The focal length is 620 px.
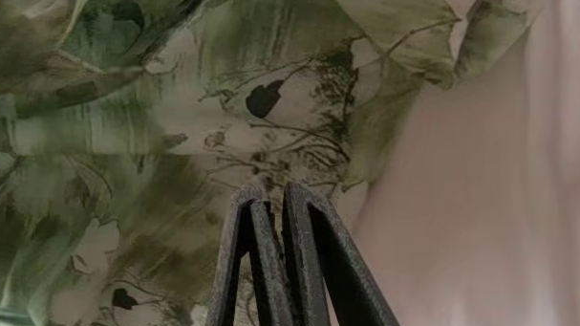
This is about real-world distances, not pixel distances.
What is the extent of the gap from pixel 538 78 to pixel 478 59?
28 mm

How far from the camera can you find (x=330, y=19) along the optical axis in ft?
0.975

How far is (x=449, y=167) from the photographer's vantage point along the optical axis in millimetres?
319

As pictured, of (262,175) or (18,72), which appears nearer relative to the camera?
(18,72)

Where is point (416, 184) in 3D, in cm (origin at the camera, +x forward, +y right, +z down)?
(32.5, 6.4, 1.2)

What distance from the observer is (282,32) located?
289 mm

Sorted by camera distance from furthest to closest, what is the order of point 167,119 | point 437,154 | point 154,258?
point 154,258
point 437,154
point 167,119

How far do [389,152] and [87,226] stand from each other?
19.6 cm

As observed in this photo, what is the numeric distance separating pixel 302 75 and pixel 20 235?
230 mm

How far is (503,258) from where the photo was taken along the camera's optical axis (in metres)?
0.320

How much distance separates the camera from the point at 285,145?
321mm

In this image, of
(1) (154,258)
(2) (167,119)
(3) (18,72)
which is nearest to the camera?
(3) (18,72)

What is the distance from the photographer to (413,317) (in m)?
0.344

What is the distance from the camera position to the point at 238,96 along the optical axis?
291 mm

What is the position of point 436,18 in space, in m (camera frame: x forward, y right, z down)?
(0.280, 0.062, -0.062)

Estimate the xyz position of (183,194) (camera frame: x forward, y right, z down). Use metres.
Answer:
(0.355, -0.062, 0.019)

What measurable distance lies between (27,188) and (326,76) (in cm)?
21.7

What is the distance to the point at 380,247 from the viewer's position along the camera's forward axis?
33.9cm

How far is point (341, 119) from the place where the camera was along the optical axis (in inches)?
12.56

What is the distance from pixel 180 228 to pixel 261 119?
0.101 metres

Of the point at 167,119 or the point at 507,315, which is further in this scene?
the point at 507,315

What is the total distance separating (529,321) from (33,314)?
29.9 cm
